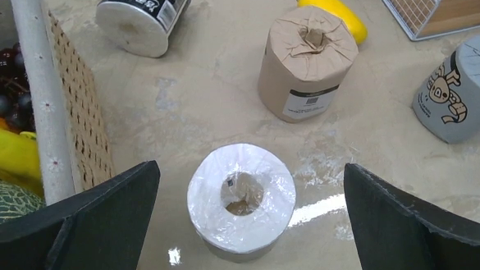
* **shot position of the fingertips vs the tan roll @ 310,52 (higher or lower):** Lower.
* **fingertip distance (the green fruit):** 15.9 cm.
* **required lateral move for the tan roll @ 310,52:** Right.
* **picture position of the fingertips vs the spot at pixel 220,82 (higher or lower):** Lower.
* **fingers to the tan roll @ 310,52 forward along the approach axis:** 21.5 cm.
